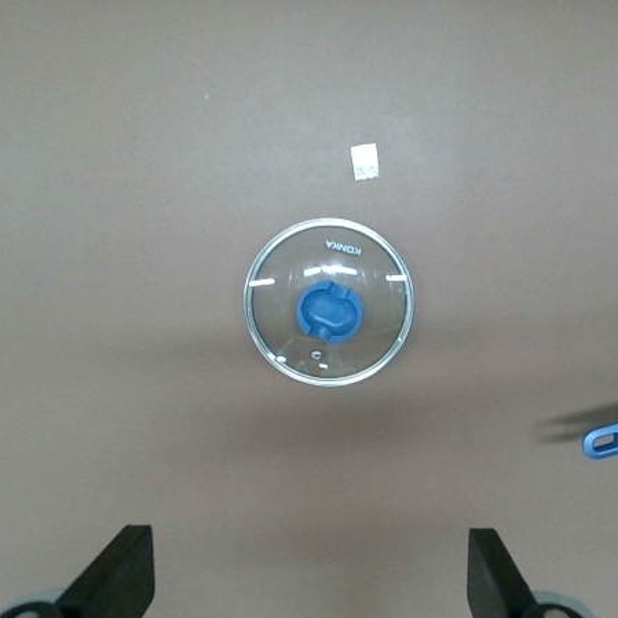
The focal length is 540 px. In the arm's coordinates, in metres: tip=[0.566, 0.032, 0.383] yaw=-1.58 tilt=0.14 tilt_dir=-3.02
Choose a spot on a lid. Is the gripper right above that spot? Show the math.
Lid: at (329, 288)
Where the gripper would land: (328, 320)
Offset right in the image ≈ 0.002 m
Offset up in the image ≈ 0.028 m
Image right, in the arm's axes = (cos(yaw), sin(yaw)) = (cos(-1.58), sin(-1.58)) = (-0.009, -1.000)
Image up, in the arm's axes = (-sin(yaw), cos(yaw)) = (1.000, -0.009)
Move = offset right × image right + offset up × image up = 0.002 × (-0.009, -1.000) + 0.028 × (1.000, -0.009) = (0.028, -0.002) m
New position = tip + move = (0.566, 0.032) + (0.028, -0.002) = (0.594, 0.030) m
Length of the move = √(0.028² + (-0.002)²) = 0.028 m
Lined up (within 0.02 m)? 0.028 ≥ 0.02, so no
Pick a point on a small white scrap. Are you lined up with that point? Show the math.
Small white scrap: at (365, 161)
Where the gripper would land: (328, 320)
Offset right in the image ≈ 0.040 m
Offset up in the image ≈ 0.145 m
Image right, in the arm's axes = (cos(yaw), sin(yaw)) = (cos(-1.58), sin(-1.58)) = (-0.009, -1.000)
Image up, in the arm's axes = (-sin(yaw), cos(yaw)) = (1.000, -0.009)
Move = offset right × image right + offset up × image up = 0.040 × (-0.009, -1.000) + 0.145 × (1.000, -0.009) = (0.145, -0.041) m
New position = tip + move = (0.566, 0.032) + (0.145, -0.041) = (0.711, -0.009) m
Length of the move = √(0.145² + (-0.041)²) = 0.151 m
Lined up (within 0.02 m)? 0.151 ≥ 0.02, so no
